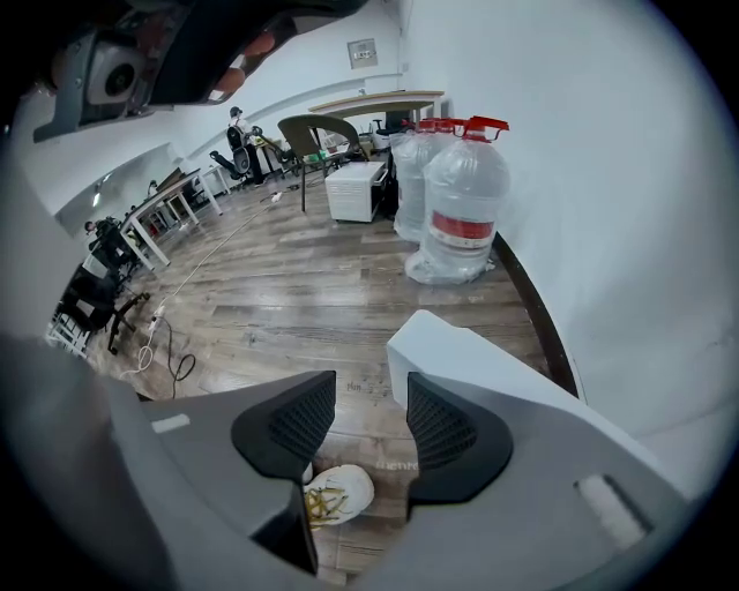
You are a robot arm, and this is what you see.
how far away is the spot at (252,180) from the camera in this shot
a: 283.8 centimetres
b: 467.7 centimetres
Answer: a: 283.8 centimetres
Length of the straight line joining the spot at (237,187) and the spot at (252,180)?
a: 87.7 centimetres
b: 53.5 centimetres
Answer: b: 53.5 centimetres
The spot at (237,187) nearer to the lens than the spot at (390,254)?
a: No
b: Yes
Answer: a: No
